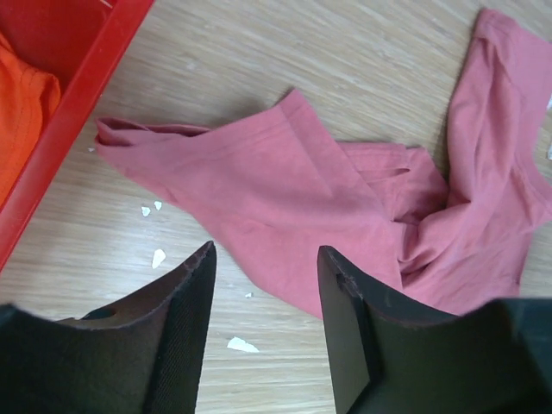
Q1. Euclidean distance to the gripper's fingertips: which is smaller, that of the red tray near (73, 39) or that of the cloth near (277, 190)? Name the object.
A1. The cloth

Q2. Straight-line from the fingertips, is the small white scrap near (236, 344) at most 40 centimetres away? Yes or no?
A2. Yes

